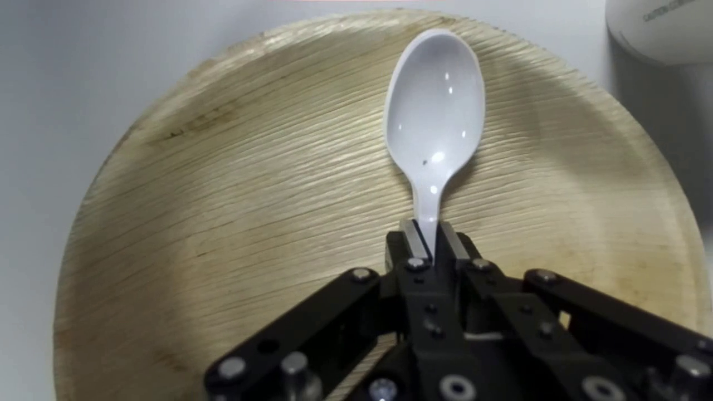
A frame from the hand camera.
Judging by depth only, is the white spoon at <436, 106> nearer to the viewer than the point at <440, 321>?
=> no
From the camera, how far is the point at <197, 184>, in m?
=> Close to 0.159 metres.
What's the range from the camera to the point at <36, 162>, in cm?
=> Depth: 20.2 centimetres.
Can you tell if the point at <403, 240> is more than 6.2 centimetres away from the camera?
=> yes
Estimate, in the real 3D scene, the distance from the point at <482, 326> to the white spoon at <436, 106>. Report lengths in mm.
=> I get 84 millimetres.
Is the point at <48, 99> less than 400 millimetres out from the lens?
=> yes
